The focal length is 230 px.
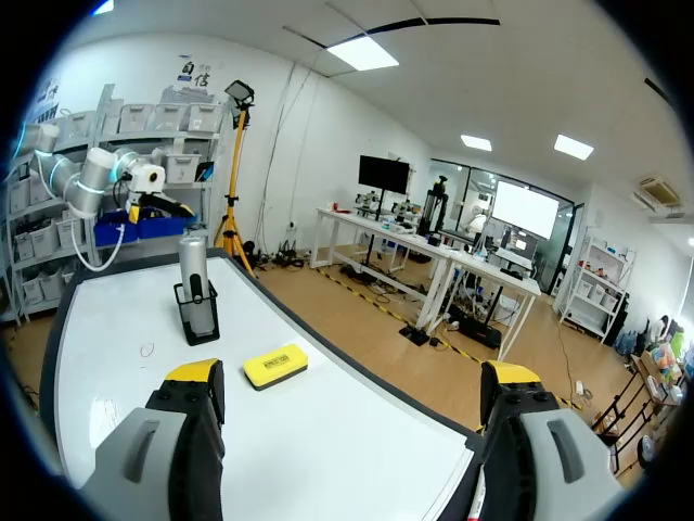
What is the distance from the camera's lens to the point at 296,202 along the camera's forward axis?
2.931 metres

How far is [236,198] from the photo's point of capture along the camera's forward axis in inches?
64.19

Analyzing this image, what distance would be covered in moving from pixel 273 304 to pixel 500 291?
2136 mm

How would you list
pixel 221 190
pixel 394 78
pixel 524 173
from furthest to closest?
pixel 524 173, pixel 394 78, pixel 221 190

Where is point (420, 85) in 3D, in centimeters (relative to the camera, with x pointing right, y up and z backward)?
(88.5, 236.0, -221.1)

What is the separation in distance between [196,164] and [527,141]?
14.646 ft

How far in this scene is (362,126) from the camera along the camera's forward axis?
3.266 m

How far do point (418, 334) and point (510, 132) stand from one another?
11.371 feet

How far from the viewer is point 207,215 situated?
1.897m

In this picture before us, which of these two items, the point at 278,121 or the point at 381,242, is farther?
the point at 381,242

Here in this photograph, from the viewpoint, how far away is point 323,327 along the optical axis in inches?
69.09

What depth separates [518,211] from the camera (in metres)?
1.575

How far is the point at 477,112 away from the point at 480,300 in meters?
2.689

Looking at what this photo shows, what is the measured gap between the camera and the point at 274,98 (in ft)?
6.706

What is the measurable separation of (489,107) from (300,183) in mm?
2854

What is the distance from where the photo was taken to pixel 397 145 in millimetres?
4150

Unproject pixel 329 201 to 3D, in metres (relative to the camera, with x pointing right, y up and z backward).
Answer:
(-0.358, 0.978, -3.382)

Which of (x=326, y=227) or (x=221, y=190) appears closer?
(x=221, y=190)

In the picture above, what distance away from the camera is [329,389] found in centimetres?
33.7

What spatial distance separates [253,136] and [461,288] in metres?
3.174

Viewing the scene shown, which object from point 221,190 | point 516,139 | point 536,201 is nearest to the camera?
point 536,201

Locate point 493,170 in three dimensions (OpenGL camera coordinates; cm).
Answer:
(346.8, 232.0, -448.9)

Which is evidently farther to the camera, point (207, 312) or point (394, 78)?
point (394, 78)
